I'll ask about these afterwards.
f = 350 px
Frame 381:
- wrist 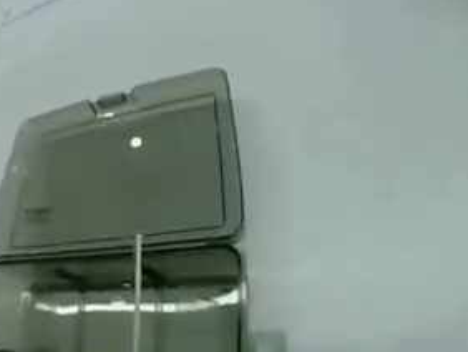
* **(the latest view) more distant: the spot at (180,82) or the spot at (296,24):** the spot at (296,24)
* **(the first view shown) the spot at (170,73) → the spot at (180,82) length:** 5 cm
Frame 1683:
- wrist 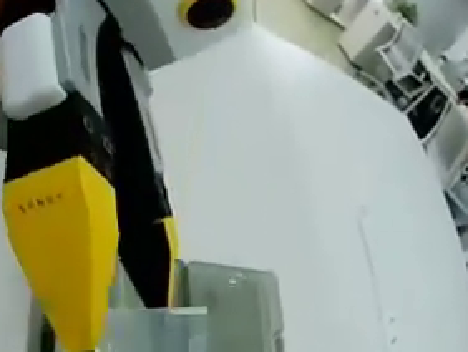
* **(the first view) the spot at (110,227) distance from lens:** 19 cm
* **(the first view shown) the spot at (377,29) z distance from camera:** 26 cm
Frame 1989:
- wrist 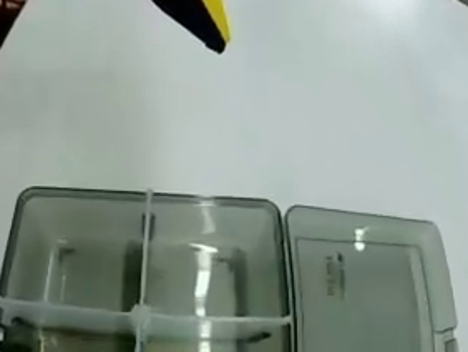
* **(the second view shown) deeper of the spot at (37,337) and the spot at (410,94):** the spot at (410,94)
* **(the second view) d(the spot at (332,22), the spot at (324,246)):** 478 cm
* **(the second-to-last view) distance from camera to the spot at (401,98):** 344 cm
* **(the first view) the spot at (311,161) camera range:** 21 cm
